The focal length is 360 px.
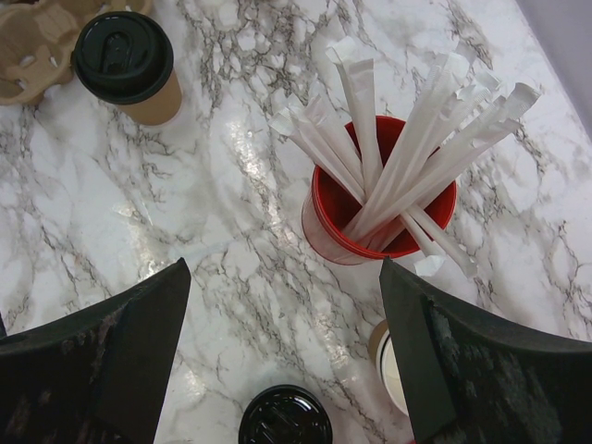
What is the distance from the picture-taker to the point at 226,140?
422 mm

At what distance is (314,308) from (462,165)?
0.732 feet

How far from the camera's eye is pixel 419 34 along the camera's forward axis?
456mm

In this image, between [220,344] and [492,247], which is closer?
[220,344]

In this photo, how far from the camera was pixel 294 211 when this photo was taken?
41.3 centimetres

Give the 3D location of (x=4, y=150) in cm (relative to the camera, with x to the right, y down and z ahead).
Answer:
(-33.5, -8.4, 40.8)

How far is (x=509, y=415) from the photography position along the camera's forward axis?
6.3 cm

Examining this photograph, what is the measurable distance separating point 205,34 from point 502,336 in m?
0.474

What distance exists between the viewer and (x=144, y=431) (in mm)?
107

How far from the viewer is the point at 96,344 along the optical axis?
0.270 feet

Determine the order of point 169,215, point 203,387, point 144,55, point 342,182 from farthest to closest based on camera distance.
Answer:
point 169,215 → point 203,387 → point 144,55 → point 342,182

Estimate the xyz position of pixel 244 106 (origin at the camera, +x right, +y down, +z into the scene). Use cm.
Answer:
(-6.4, -13.9, 43.0)

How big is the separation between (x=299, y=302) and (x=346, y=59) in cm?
25.8

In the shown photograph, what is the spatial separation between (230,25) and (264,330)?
0.367 meters

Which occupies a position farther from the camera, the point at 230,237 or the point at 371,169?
the point at 230,237

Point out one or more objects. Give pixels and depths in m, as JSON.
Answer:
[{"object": "loose black lid", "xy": [285, 418], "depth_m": 0.349}, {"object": "table", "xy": [283, 264], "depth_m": 0.403}]

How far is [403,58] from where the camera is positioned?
450 mm

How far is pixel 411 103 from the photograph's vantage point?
44.1 cm
